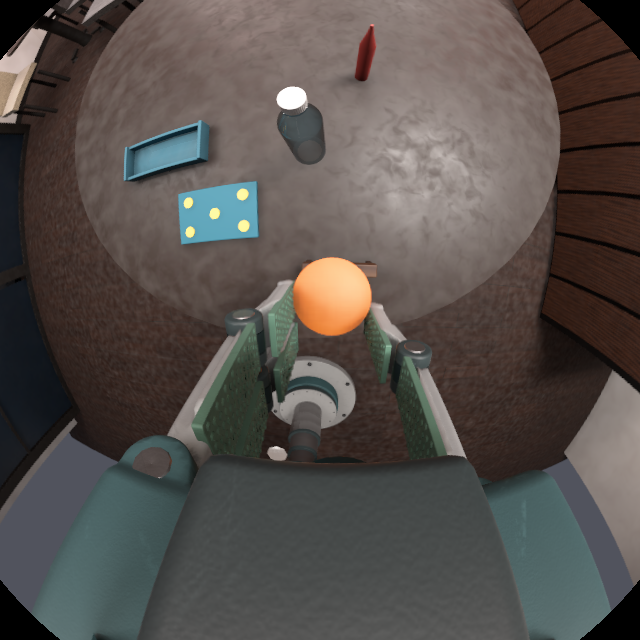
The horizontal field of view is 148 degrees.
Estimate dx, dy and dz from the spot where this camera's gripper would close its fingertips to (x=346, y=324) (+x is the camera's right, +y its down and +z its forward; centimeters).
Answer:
(1.1, -0.4, 0.0)

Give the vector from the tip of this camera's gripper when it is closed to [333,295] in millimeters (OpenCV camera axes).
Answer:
(2, -24, -5)

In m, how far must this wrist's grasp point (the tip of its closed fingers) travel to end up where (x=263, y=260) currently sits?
0.29

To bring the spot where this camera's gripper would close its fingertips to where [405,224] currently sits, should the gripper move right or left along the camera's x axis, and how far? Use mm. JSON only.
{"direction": "right", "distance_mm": 139}

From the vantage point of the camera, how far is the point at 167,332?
138.8 cm

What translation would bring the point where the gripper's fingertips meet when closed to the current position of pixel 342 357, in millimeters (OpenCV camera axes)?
(119, 204, 1211)

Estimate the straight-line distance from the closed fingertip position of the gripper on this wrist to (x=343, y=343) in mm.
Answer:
1189

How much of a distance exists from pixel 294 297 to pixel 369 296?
5.3 centimetres

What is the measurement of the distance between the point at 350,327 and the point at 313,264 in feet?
0.17

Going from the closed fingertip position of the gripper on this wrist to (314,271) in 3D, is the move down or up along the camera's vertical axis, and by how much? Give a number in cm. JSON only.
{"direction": "up", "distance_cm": 4.1}

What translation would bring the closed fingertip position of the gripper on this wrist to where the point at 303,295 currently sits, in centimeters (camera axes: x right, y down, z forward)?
(-1.9, -2.4, -0.4)

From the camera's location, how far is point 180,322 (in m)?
1.35

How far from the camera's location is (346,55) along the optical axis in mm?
263

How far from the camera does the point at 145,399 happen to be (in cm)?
165.7

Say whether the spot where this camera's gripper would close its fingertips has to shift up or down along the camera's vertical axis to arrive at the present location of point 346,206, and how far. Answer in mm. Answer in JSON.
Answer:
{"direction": "up", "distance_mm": 197}

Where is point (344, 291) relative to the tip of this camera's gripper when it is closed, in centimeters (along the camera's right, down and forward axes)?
(0.9, -2.7, -0.6)

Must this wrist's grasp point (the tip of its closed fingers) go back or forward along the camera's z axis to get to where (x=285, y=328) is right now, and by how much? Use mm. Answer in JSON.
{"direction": "back", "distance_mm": 22}

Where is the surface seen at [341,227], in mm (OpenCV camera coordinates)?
(36, -156, 398)

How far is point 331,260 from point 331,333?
52mm

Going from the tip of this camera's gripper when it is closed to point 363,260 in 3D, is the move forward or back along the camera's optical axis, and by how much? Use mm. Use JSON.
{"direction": "forward", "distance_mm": 242}
